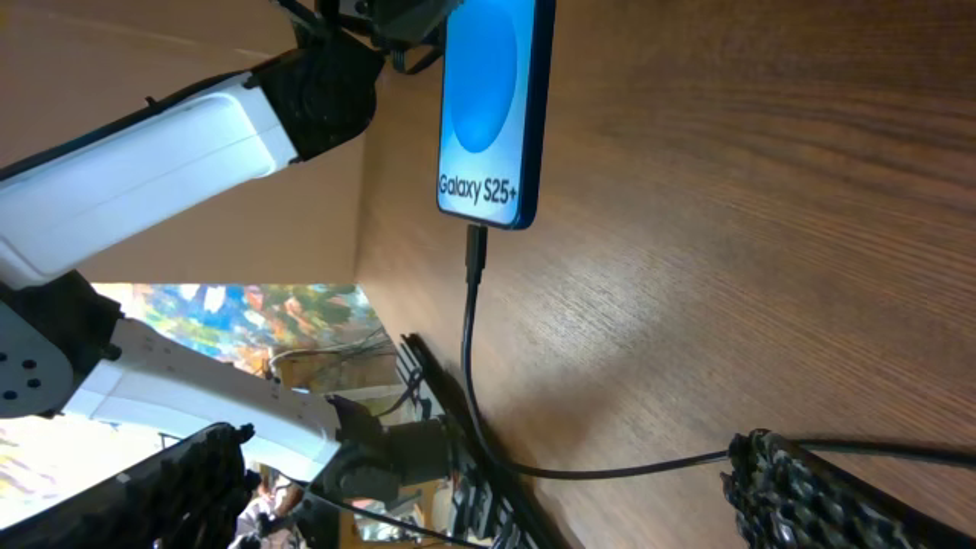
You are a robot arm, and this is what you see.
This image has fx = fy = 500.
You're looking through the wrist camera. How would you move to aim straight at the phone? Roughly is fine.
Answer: 5 mm right and 77 mm up.
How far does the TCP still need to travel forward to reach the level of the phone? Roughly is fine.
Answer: 124 mm along the approach axis.
